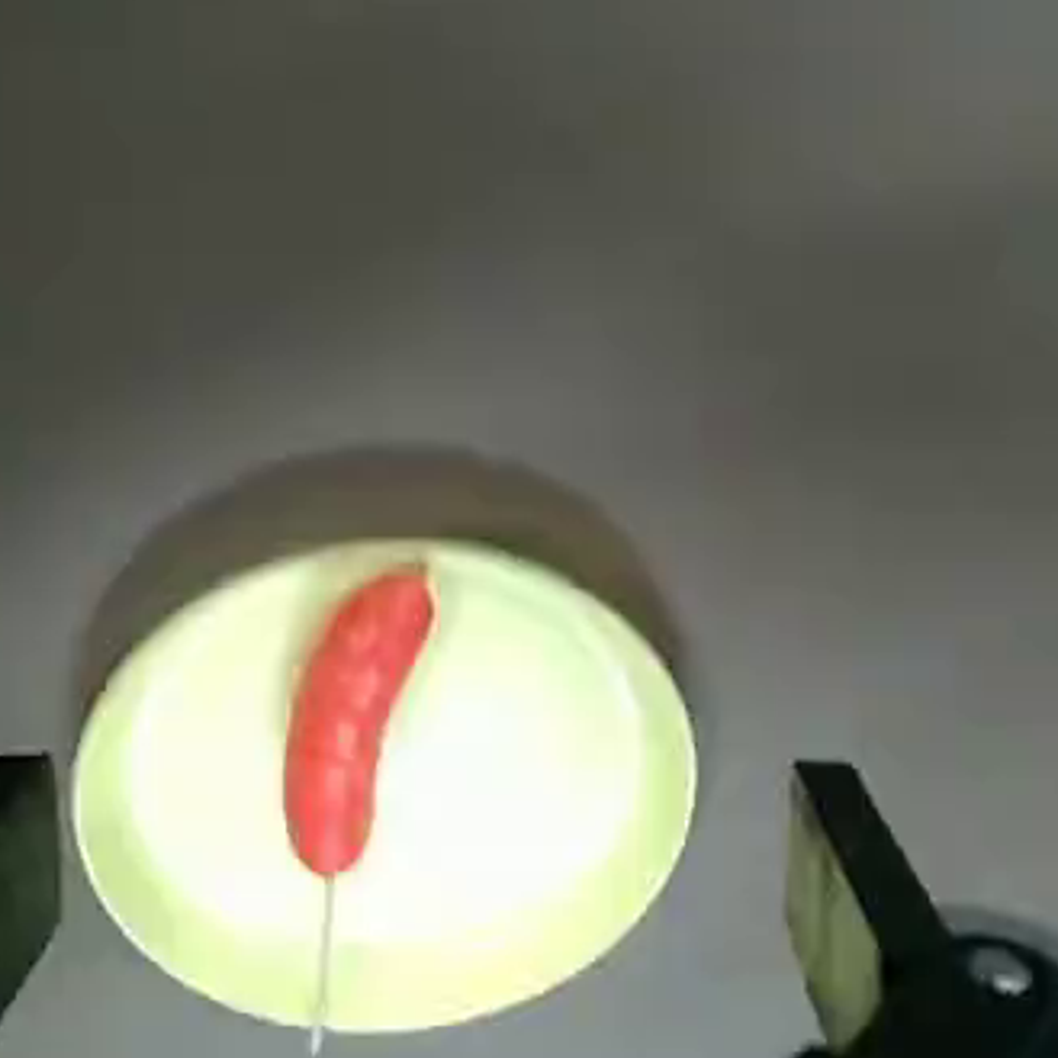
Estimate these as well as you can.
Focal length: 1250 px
Question: With respect to the round pale-yellow plate near (557, 795), is the small red-orange sausage on the right or the left as seen in the photo?
Answer: Left

Question: Looking at the gripper camera image, is the small red-orange sausage narrower than 1.9 centimetres?
Answer: No

